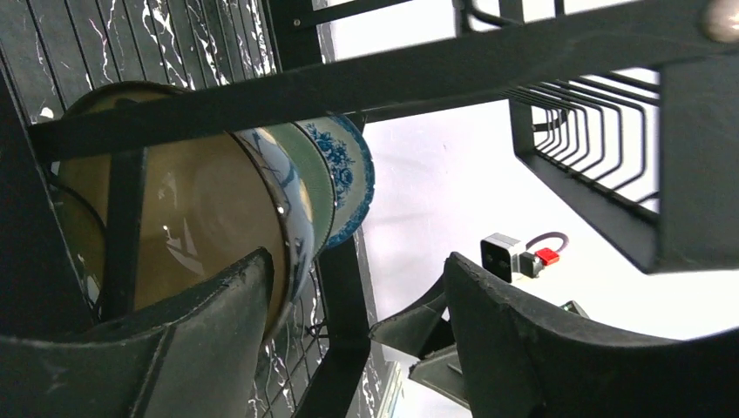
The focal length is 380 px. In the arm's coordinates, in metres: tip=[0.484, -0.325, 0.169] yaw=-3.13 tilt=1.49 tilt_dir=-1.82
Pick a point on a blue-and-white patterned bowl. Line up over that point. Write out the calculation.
Blue-and-white patterned bowl: at (332, 131)
Where the gripper would land: (356, 257)
Error right in the image ≈ 0.095 m (measured in the arm's xy plane; from this camera angle, the point appears left of the landing spot)
Error up in the image ≈ 0.139 m
Image right, in the arm's axes = (cos(yaw), sin(yaw)) = (cos(-3.13), sin(-3.13)) = (-1.000, -0.012)
Image up, in the arm's axes = (-sin(yaw), cos(yaw)) = (0.012, -1.000)
Move = error right · image right + error up · image up = 0.095 · (-1.000, -0.012) + 0.139 · (0.012, -1.000) = (-0.093, -0.140) m
Target = tip + move = (0.484, -0.325) + (-0.093, -0.140) = (0.391, -0.465) m
Distance to move = √((-0.093)² + (-0.140)²) = 0.168 m
Already lined up (within 0.02 m)? 0.168 ≥ 0.02, so no
